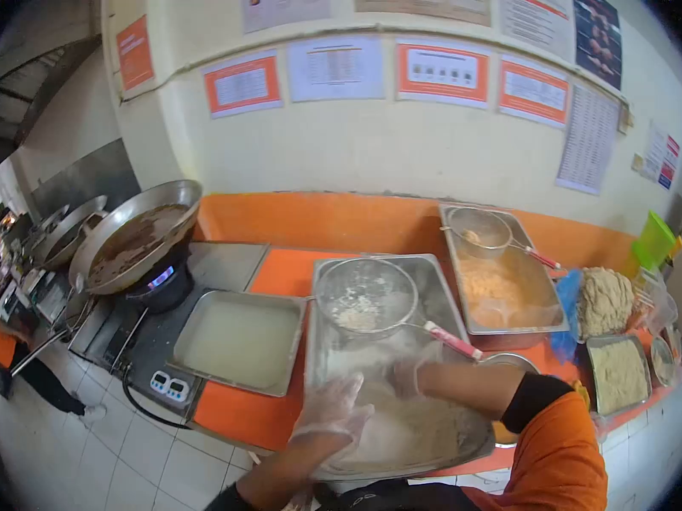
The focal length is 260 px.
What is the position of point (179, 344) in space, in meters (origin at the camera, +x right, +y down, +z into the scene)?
(-0.405, 0.224, 0.540)

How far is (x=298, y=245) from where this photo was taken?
1.248m

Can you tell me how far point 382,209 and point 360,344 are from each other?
54.5 cm

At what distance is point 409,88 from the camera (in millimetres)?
661

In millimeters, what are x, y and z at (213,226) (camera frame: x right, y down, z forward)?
(-605, -141, 1136)

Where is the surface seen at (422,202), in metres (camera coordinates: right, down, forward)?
(0.301, -0.196, 0.924)

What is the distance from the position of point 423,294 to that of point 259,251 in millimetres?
614

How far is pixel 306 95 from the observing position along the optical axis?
73.8 centimetres

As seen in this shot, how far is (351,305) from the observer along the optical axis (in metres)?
0.663

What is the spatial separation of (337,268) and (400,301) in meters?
0.215

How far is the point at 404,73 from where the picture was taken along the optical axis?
63.2 centimetres

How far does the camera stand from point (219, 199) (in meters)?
1.041

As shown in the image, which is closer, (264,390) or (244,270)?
(264,390)

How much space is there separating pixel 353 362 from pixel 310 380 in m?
0.182

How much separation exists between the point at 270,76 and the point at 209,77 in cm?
25.2

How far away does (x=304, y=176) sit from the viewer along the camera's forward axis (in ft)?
3.184

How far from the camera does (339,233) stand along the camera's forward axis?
3.699 feet

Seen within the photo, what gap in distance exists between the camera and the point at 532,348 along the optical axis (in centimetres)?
55.0

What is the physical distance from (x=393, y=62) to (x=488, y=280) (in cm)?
76.0
